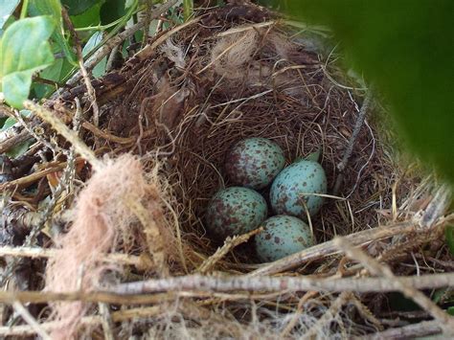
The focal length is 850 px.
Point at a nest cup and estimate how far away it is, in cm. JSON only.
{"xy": [241, 104], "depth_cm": 36.3}
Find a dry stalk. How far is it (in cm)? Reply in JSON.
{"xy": [332, 249], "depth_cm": 27.8}
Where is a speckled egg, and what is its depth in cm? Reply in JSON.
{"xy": [235, 212], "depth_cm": 33.6}
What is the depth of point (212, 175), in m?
0.36
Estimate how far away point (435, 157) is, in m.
0.18
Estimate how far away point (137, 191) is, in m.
0.25
